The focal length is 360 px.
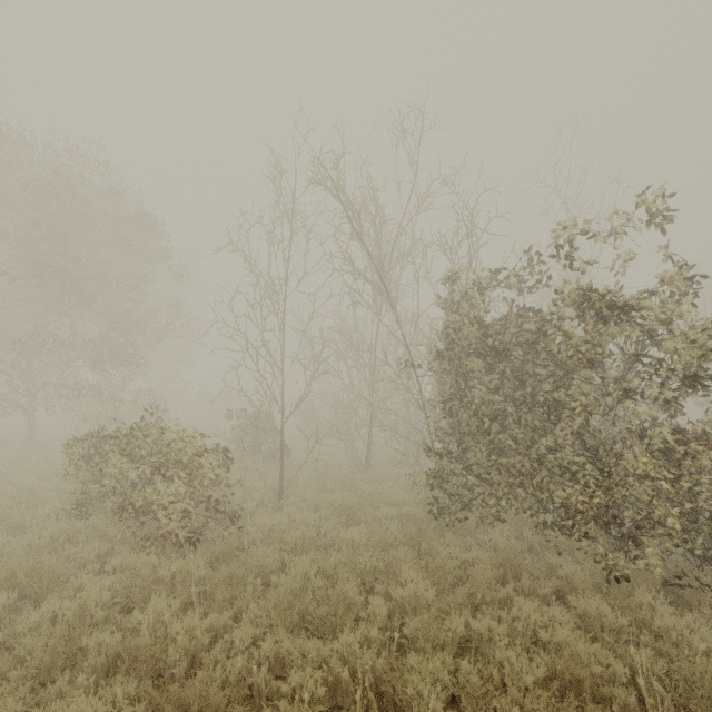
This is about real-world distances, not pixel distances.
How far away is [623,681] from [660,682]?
59 cm

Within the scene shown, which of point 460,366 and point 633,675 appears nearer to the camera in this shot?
point 633,675

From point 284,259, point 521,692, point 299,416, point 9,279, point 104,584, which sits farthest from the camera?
point 299,416

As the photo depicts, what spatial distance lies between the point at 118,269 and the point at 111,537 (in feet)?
47.5

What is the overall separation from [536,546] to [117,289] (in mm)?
20165

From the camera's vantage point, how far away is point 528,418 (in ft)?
23.1

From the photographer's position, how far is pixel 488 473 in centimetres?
681

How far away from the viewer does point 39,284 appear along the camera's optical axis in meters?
15.1

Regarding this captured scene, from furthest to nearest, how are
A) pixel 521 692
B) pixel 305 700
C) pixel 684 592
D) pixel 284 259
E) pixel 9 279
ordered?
pixel 9 279
pixel 284 259
pixel 684 592
pixel 521 692
pixel 305 700

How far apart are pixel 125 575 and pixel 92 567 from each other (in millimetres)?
809

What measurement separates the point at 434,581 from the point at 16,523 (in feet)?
28.6

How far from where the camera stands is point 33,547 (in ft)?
21.2

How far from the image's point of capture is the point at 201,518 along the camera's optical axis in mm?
8758

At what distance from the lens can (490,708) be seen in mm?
3629

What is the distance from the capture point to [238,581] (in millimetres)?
5820

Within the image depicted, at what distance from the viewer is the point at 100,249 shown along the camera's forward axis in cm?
1591

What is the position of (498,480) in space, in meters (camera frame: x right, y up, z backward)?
(2.69, -2.33, -6.70)

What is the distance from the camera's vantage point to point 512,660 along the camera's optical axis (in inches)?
154

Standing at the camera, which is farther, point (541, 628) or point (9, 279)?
point (9, 279)

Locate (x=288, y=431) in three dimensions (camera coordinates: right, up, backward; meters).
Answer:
(-5.37, -5.99, -28.41)

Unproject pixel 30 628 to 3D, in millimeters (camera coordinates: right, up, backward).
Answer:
(-4374, -3656, -4785)

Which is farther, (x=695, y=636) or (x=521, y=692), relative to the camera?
(x=695, y=636)

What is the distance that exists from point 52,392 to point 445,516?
1656cm
